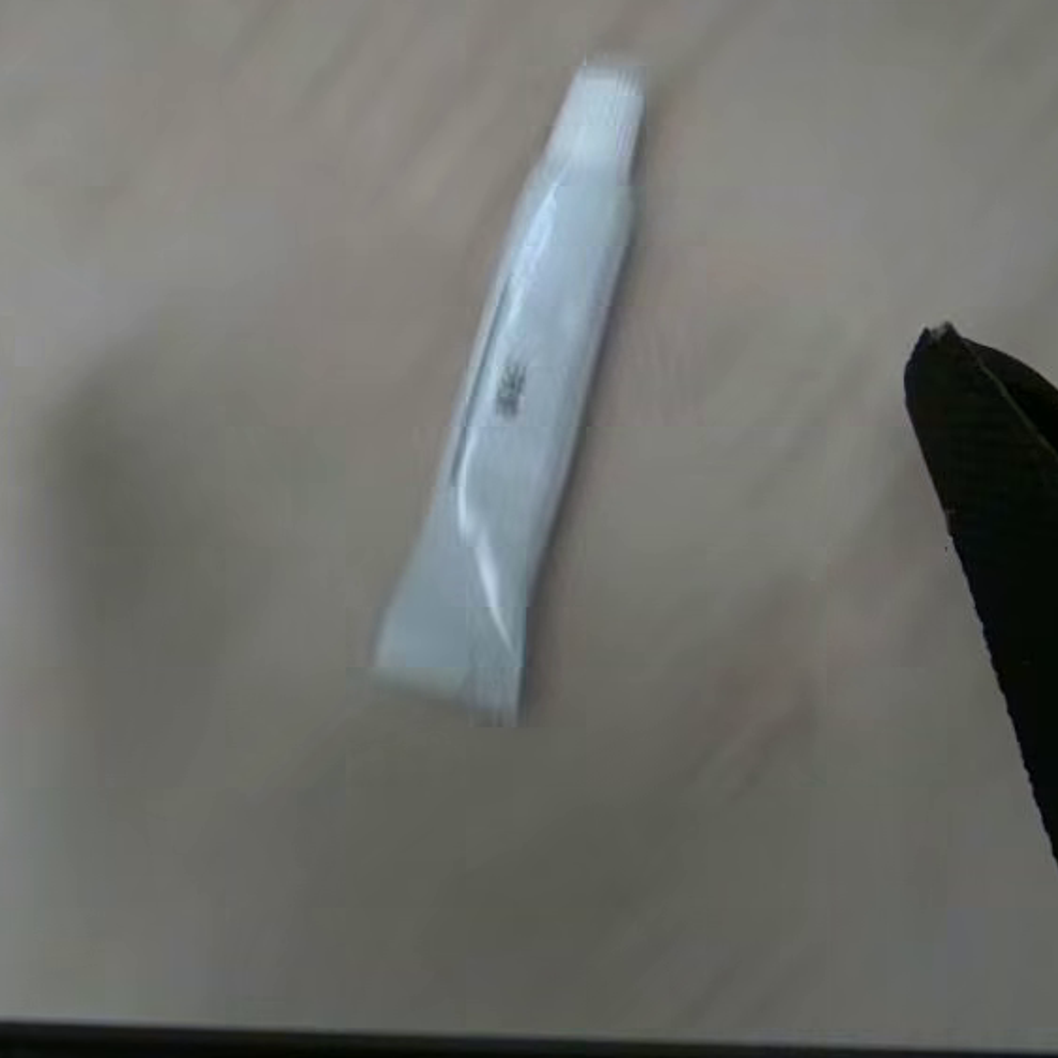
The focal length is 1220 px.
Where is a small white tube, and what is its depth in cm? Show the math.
Location: (459, 613)
Edge pixels: (443, 695), (592, 62)
Size in pixels = √((592 - 443)² + (695 - 62)²) = 650 px
Real size ≈ 7.6 cm
Depth = focal length × real size / size in pixels = 1220 × 7.6 / 650 = 14.3 cm
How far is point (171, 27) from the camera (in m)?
0.153
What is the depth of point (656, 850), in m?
0.134
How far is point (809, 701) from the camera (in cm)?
13.7
